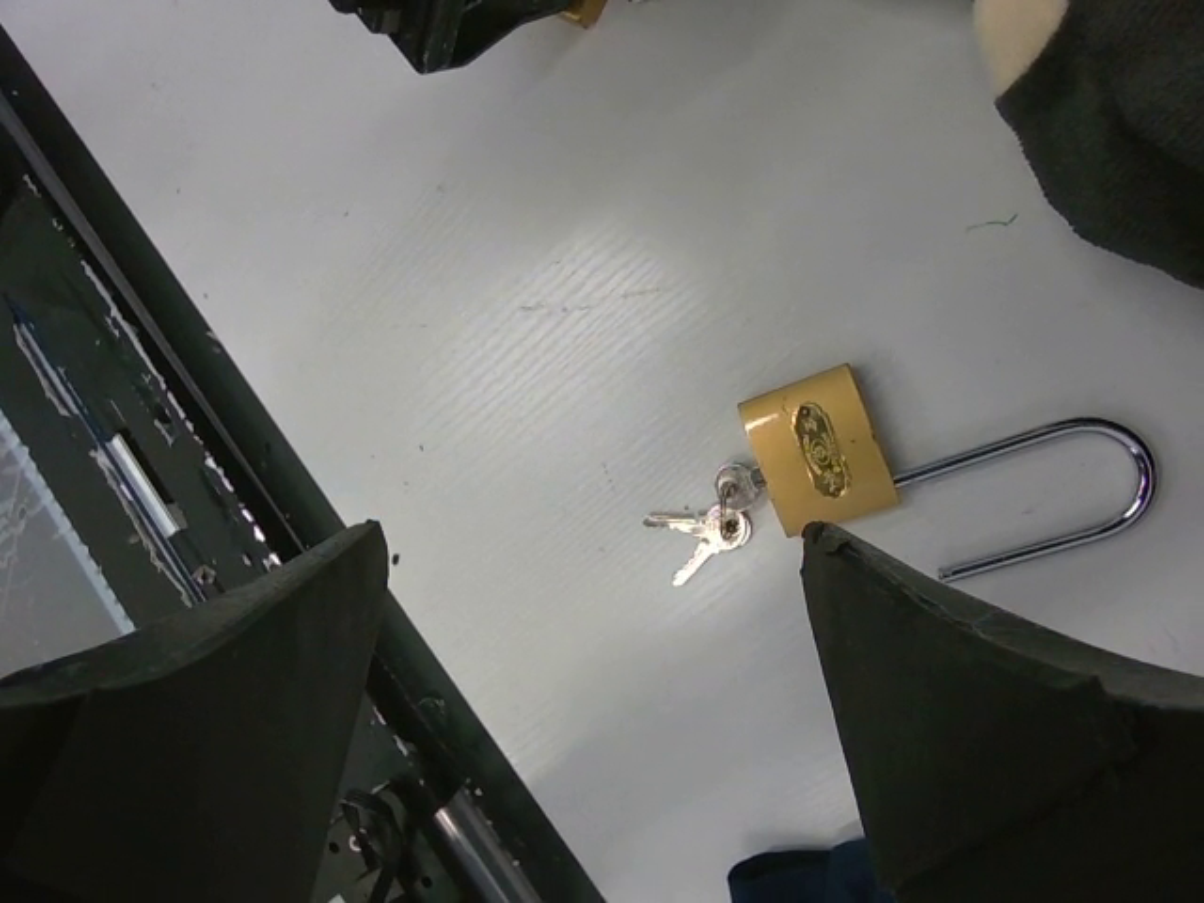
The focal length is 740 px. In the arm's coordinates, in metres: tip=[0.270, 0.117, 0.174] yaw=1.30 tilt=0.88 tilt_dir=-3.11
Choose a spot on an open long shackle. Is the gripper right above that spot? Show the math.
Open long shackle: at (1146, 478)
Spot straight below the gripper: (726, 472)
Error right in the image ≈ 0.147 m
Error up in the image ≈ 0.002 m
Image right, in the arm's axes = (cos(yaw), sin(yaw)) = (cos(1.30), sin(1.30)) = (0.267, 0.964)
Image up, in the arm's axes = (-sin(yaw), cos(yaw)) = (-0.964, 0.267)
Move = error right · image right + error up · image up = 0.147 · (0.267, 0.964) + 0.002 · (-0.964, 0.267) = (0.037, 0.142) m
Target = tip + move = (0.270, 0.117) + (0.037, 0.142) = (0.307, 0.259) m
Length of the move = √(0.037² + 0.142²) = 0.147 m
Lined up (within 0.02 m)? 0.147 ≥ 0.02, so no
